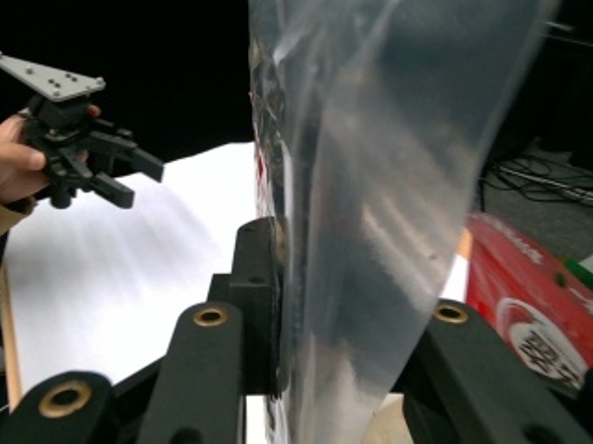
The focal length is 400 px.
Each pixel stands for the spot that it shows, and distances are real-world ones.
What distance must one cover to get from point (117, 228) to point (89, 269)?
0.263 ft

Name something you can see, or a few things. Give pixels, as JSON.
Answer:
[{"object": "red printed packet", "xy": [545, 324]}]

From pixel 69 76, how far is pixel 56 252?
245mm

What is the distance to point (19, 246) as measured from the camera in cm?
52.6

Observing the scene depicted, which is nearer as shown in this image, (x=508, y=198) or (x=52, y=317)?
(x=52, y=317)

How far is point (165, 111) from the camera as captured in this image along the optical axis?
3.853 feet

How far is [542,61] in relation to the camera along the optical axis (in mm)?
1626

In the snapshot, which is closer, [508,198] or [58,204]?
[58,204]

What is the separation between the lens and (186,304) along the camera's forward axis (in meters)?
0.457

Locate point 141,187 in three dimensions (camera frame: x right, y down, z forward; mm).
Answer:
(-250, -55, 636)

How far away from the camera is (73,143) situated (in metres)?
0.399

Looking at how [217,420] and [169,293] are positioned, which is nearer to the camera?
[217,420]

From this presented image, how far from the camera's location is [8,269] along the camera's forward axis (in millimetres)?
495

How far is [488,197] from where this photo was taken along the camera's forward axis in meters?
1.793

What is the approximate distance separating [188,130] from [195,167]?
2.016ft

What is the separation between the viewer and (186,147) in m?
1.270

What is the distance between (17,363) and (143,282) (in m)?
0.152

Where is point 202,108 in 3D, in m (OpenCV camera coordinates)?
(-0.293, -0.356, 1.241)
